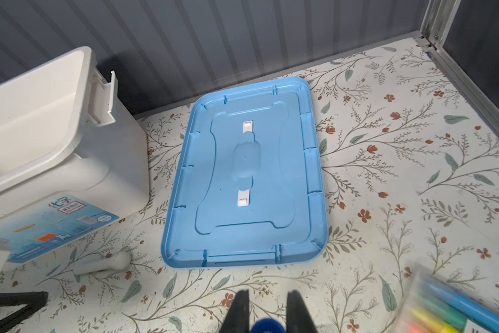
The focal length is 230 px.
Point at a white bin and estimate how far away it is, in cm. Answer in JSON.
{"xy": [51, 170], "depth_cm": 26.4}
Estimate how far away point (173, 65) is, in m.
0.50
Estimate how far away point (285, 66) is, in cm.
53.3
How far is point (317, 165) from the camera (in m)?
0.36
